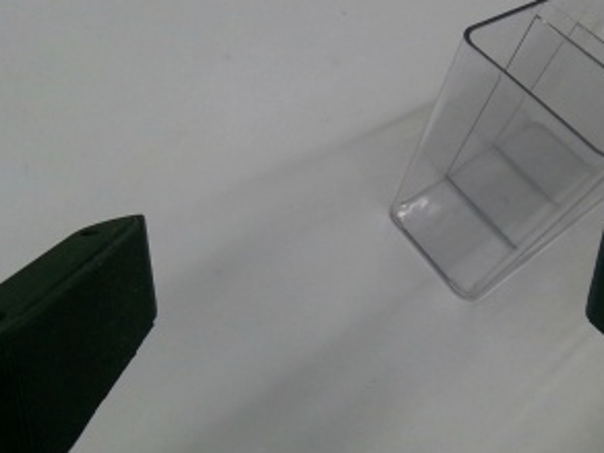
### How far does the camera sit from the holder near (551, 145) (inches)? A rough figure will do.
5 inches.

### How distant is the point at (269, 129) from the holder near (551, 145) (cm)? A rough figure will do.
15 centimetres.

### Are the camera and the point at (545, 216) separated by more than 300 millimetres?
No.

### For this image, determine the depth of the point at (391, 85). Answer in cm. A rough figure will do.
27 centimetres.

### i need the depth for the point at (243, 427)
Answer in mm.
168 millimetres.

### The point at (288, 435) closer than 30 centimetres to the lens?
Yes.

